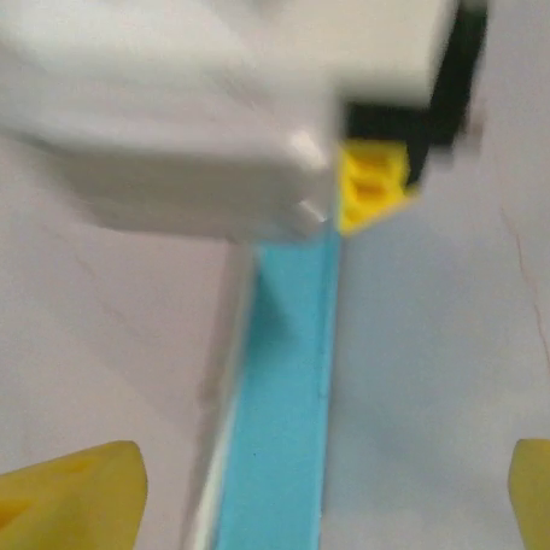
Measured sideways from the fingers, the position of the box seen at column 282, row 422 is 0.5 in left.
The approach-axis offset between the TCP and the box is 1.1 in.
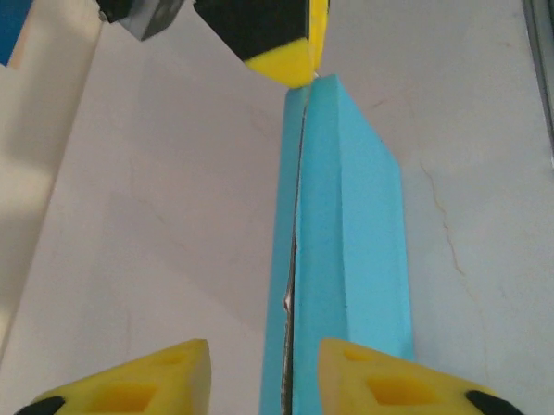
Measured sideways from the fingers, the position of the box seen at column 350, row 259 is 1.7 in right.
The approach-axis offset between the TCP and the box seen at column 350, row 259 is 3.3 in.
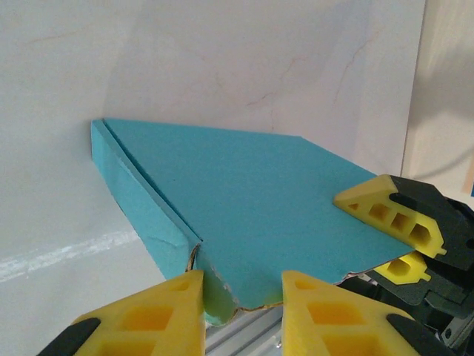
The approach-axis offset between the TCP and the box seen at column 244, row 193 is 2.8 in.
